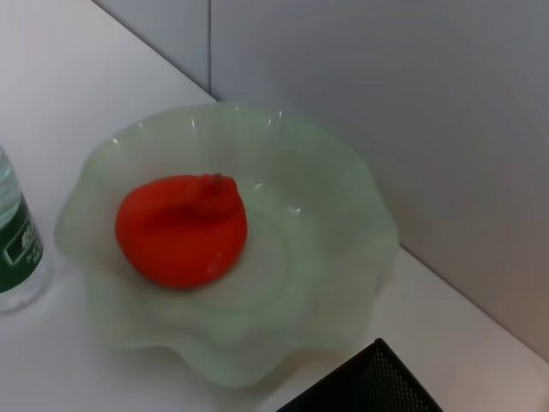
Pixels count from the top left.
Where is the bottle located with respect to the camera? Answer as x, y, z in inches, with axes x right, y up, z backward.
(-6.0, -0.9, -11.9)
